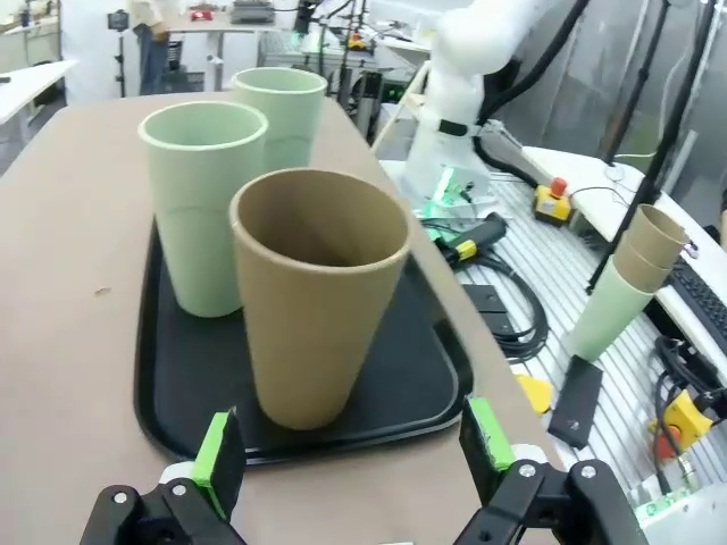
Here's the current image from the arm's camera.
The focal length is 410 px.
### Drawing a vertical divider line midway between the tan-brown cup at <322, 237> and the tan cup at <648, 277>, which side of it is the tan-brown cup at <322, 237> on, right or left?
left

### Assuming the lens faces north, is the tan cup at <648, 277> west or east of the tan-brown cup at <322, 237>?
east

